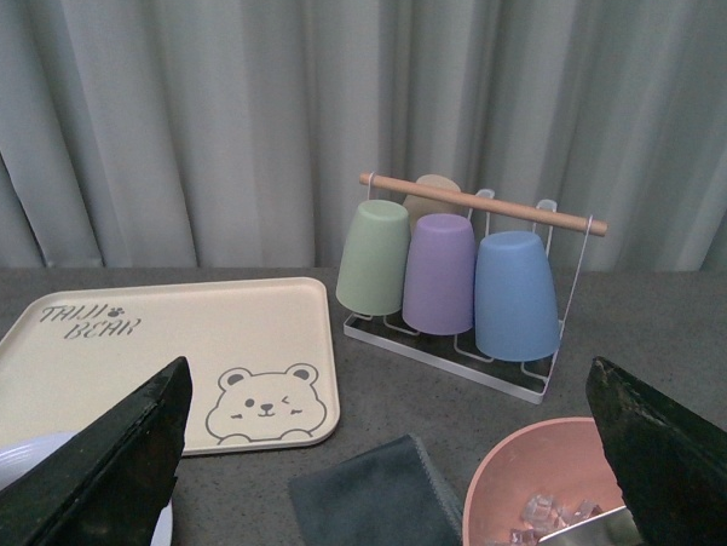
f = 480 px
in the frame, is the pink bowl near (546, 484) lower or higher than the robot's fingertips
The pink bowl near (546, 484) is lower in the frame.

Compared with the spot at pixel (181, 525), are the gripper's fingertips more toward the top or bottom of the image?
The gripper's fingertips are nearer the top of the image than the spot at pixel (181, 525).

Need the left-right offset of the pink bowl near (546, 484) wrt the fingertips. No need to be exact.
The sideways correction needed to align the end effector with the pink bowl near (546, 484) is 0.14 m to the right.

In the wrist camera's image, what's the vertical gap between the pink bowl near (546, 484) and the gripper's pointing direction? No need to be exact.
The tool-frame vertical offset from the gripper line to the pink bowl near (546, 484) comes out to 0.24 m down.

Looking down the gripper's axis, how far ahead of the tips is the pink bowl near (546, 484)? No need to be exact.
The forward offset of the pink bowl near (546, 484) from the gripper's fingertips along the gripper's axis is 0.14 m.

